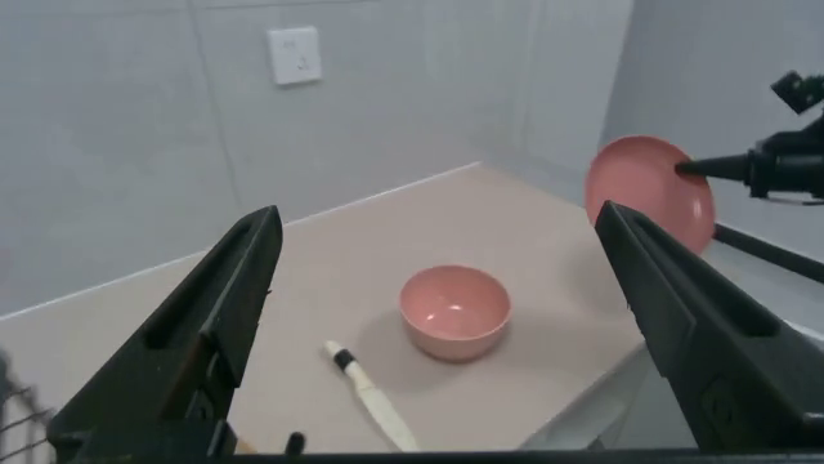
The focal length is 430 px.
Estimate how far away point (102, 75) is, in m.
0.58
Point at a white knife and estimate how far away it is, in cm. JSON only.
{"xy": [367, 395], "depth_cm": 50.1}
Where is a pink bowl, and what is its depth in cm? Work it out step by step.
Position in the image: (453, 309)
Opposite edges: (401, 313), (510, 313)
Size in pixels = 510 − 401 = 109 px
True size ≈ 14.7 cm
Distance = focal length × true size / size in pixels = 430 × 14.7 / 109 = 58.0 cm
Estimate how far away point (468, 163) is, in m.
1.15
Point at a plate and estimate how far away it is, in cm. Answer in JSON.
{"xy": [644, 187], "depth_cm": 55.7}
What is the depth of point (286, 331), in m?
0.60
